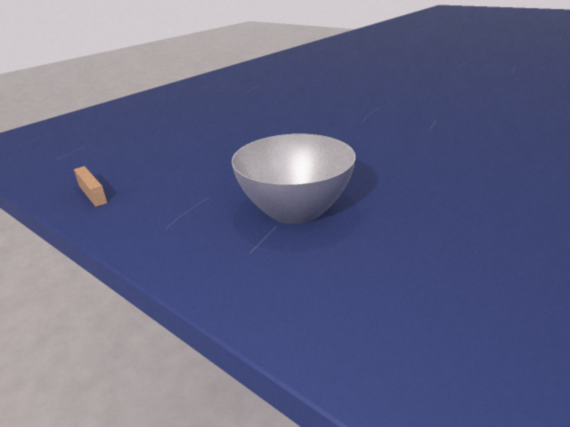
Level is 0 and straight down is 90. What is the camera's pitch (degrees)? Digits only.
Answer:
31
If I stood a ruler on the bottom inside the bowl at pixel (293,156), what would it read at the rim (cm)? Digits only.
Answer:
5.4
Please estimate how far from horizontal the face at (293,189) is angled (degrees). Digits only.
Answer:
82
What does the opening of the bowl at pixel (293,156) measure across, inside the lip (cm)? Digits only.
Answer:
11.0
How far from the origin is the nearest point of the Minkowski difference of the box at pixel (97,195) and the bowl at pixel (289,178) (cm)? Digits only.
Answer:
14.4
